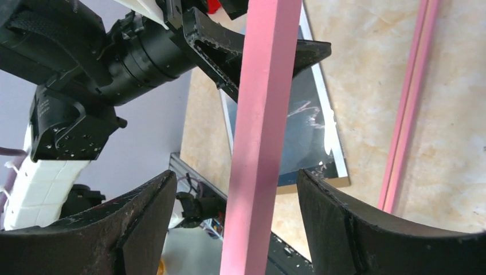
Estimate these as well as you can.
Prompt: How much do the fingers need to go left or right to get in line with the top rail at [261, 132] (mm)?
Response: right 13 mm

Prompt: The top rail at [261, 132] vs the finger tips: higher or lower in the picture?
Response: higher

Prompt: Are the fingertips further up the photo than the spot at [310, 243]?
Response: yes

